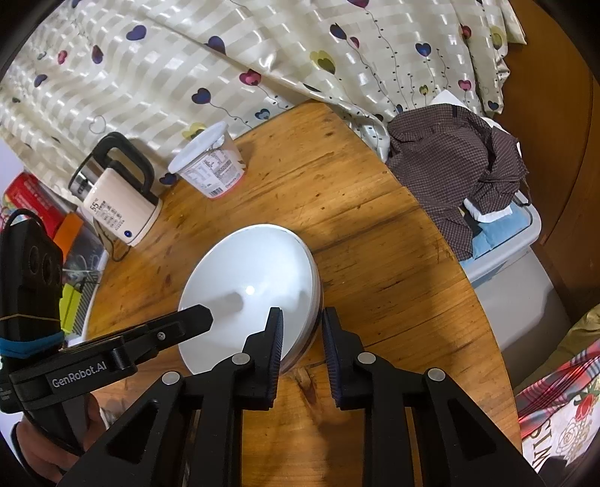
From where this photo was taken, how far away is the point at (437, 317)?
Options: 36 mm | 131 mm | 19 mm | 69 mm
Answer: 131 mm
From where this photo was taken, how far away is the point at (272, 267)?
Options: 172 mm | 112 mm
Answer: 172 mm
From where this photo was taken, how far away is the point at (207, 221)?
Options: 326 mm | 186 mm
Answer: 326 mm
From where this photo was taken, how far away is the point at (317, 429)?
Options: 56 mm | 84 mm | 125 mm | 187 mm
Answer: 125 mm
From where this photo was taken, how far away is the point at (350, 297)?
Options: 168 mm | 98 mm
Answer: 168 mm
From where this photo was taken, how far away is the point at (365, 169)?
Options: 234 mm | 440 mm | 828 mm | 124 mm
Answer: 234 mm
